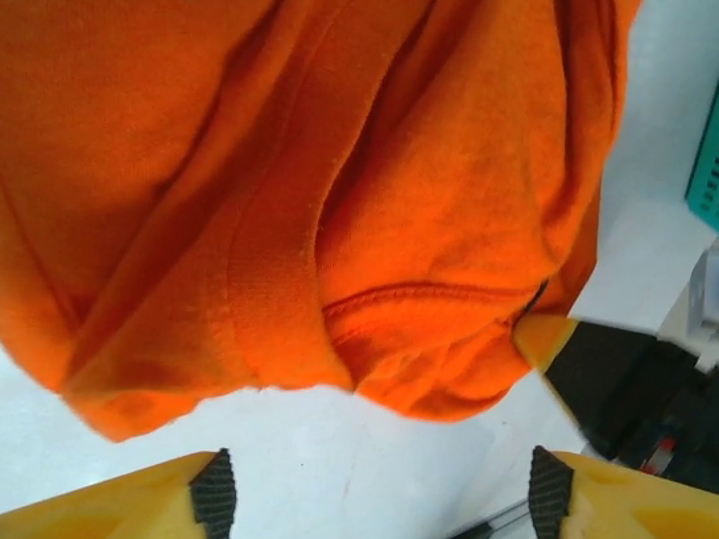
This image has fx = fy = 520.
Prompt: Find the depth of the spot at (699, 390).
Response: roughly 0.223 m

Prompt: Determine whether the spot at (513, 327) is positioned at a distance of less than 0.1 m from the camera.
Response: no

